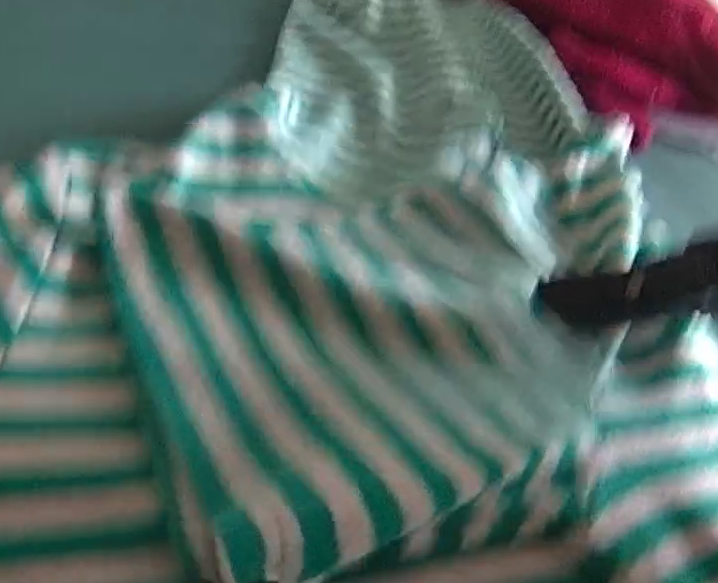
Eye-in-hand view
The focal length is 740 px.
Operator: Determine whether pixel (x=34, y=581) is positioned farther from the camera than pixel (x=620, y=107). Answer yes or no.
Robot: No.
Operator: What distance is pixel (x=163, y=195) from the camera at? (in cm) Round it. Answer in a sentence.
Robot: The estimated depth of pixel (x=163, y=195) from the camera is 26 centimetres.
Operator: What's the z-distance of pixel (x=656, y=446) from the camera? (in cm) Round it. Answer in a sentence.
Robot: Pixel (x=656, y=446) is at a depth of 25 centimetres.
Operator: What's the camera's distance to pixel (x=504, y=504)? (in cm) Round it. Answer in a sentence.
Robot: Pixel (x=504, y=504) is at a depth of 19 centimetres.
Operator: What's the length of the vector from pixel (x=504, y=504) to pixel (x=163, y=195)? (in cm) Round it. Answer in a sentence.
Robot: The actual distance between pixel (x=504, y=504) and pixel (x=163, y=195) is close to 16 centimetres.
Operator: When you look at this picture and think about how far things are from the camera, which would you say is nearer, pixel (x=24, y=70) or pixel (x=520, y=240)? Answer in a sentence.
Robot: Of pixel (x=24, y=70) and pixel (x=520, y=240), nearest the camera position is pixel (x=520, y=240).
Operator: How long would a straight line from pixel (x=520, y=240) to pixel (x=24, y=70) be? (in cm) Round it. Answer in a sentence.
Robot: Measured point to point, pixel (x=520, y=240) and pixel (x=24, y=70) are 26 centimetres apart.
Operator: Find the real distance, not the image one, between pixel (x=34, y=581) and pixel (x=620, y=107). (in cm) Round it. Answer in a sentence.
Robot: The real-world distance between pixel (x=34, y=581) and pixel (x=620, y=107) is approximately 45 centimetres.
